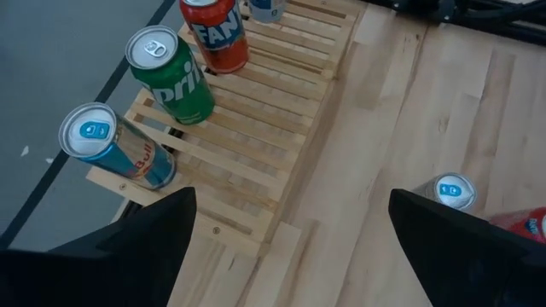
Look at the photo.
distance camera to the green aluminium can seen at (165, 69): 11 inches
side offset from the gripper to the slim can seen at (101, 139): 6 inches left
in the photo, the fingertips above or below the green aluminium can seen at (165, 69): below
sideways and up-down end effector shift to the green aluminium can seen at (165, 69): 5 inches left / 2 inches up
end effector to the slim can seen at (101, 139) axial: 5 inches
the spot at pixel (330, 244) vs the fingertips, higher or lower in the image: lower
